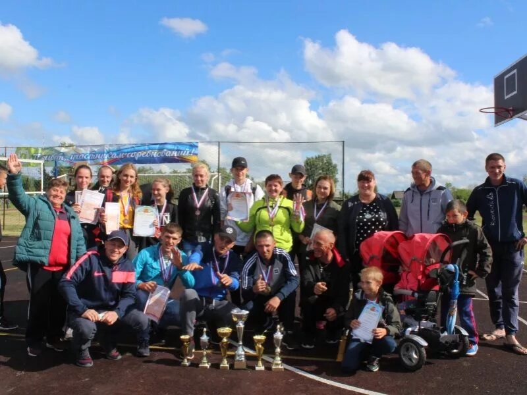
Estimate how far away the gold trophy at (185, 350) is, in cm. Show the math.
Edge pixels: (185, 335), (185, 366)
Physical span ≈ 32.2 cm
Apparent span = 366 − 335 = 31 px
Focal length ≈ 430 px
Depth = focal length × physical span / apparent span = 430 × 32.2 / 31 = 446.6 cm
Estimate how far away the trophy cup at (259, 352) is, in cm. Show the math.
Edge pixels: (259, 334), (259, 370)
Physical span ≈ 36.6 cm
Apparent span = 370 − 334 = 36 px
Depth = focal length × physical span / apparent span = 430 × 36.6 / 36 = 437.2 cm
